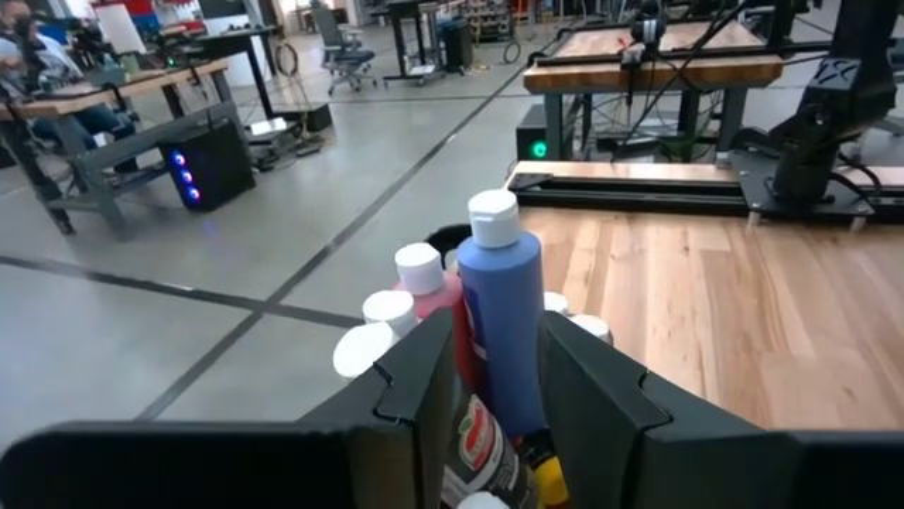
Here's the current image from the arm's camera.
Q1. whats the distance to the blue bottle at (500,267) from the gripper fingers
I need it in cm. No need to be exact.
A1. About 14 cm.

